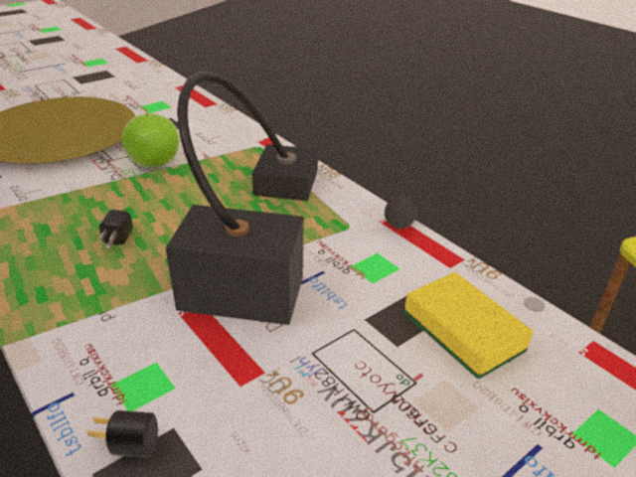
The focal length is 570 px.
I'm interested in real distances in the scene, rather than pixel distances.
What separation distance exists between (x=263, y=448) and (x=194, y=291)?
0.185 m

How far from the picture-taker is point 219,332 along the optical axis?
59.7cm

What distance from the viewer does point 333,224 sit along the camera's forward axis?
76.3cm

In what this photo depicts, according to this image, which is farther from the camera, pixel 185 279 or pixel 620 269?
pixel 620 269

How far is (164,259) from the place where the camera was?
69.2 centimetres

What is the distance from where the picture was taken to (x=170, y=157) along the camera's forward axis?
85.8cm

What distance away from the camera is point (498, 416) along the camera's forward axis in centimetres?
51.9

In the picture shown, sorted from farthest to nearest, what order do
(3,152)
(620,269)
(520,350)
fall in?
(620,269), (3,152), (520,350)

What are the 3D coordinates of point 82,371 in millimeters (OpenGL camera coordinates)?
(-225, -127, -551)

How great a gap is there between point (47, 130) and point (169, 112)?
0.207 m

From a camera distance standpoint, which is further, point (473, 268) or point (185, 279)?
point (473, 268)

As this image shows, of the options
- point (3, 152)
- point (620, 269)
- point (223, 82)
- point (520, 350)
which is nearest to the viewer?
point (520, 350)

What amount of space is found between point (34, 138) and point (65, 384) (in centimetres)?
54.9

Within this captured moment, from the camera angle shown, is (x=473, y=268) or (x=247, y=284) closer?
(x=247, y=284)

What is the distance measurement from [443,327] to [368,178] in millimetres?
1981

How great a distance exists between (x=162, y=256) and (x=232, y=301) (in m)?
0.148

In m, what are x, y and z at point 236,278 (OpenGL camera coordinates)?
(-0.083, -0.041, -0.578)

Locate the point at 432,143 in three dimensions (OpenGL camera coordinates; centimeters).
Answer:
(56.3, 46.5, -281.3)

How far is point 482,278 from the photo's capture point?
2.225ft

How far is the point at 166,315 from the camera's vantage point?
615 millimetres

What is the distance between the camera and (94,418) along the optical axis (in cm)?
47.5

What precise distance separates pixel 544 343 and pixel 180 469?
378 millimetres

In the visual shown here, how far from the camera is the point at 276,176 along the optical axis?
790mm
